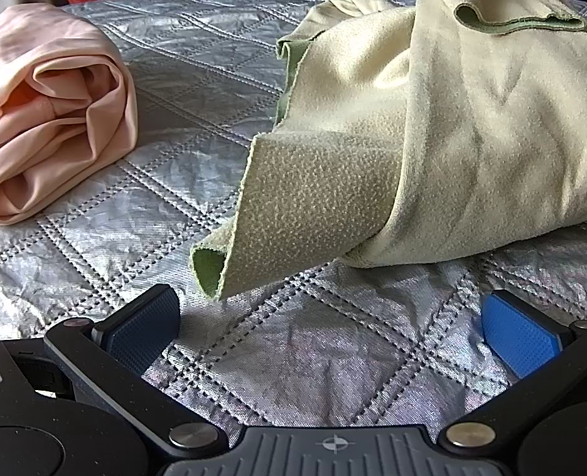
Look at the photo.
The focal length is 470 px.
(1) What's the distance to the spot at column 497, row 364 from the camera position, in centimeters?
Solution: approx. 12.5 cm
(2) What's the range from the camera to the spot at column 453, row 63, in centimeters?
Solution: approx. 17.0 cm
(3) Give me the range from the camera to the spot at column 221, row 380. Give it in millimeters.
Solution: approx. 128 mm
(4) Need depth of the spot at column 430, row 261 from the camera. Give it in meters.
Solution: approx. 0.143 m
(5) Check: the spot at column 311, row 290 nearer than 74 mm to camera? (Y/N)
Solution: N
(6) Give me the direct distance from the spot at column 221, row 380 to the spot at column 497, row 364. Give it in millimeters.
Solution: approx. 79 mm
